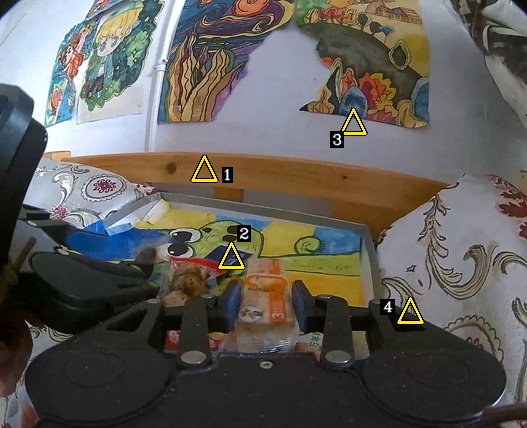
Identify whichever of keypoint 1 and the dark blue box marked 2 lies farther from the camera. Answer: Keypoint 1, by depth.
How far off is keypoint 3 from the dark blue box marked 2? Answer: My estimate is 30.5 cm.
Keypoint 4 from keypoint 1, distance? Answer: Around 35.2 cm.
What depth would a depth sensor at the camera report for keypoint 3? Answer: Its depth is about 38.4 cm.
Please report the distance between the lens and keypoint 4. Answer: Around 17.8 cm.
